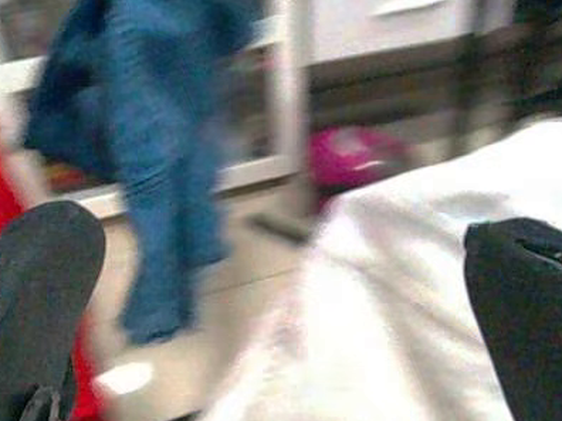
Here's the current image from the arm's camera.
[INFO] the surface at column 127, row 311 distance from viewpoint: 44 centimetres
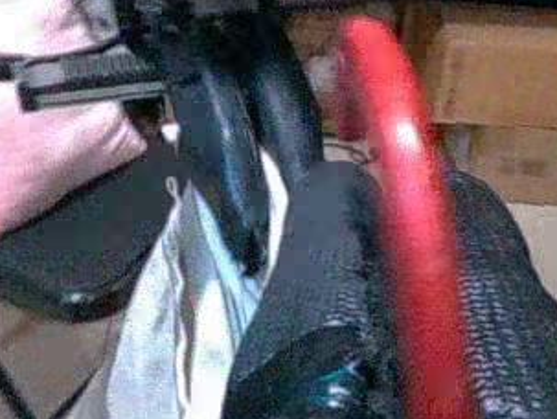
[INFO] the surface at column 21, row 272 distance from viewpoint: 89 centimetres
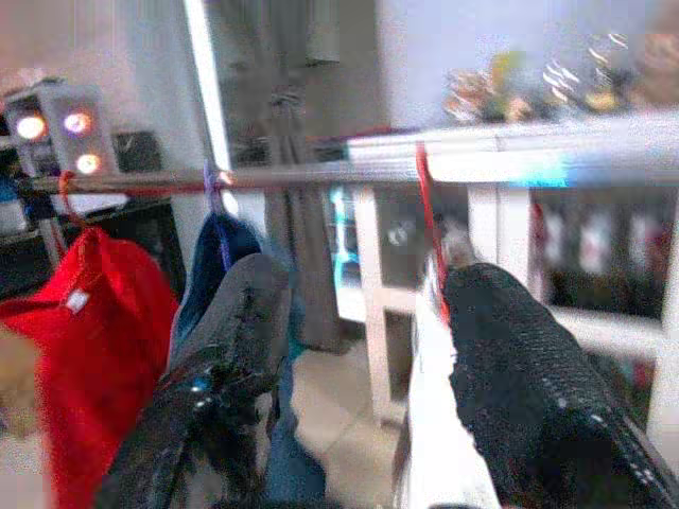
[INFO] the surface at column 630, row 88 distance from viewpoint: 90 centimetres
